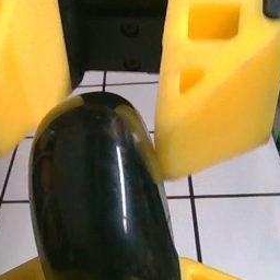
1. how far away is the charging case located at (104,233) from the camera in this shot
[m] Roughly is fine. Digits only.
0.06
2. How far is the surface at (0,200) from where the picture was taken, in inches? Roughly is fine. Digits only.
18
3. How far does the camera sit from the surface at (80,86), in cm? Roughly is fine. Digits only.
59
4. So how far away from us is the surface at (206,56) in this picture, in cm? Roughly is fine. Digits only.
9
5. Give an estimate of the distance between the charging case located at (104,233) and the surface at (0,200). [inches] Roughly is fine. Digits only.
17
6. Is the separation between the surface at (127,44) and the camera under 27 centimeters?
Yes.
